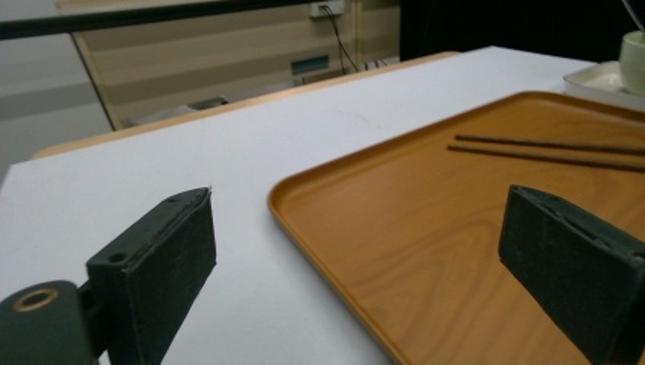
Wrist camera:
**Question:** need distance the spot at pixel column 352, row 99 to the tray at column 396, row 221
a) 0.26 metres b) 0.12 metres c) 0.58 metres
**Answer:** a

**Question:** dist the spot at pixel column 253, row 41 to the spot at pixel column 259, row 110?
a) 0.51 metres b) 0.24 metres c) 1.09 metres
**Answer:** c

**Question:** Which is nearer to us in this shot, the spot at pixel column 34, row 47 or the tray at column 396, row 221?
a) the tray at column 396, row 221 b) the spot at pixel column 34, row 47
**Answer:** a

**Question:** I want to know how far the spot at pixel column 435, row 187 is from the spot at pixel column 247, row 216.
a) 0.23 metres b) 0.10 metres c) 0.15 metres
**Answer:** c

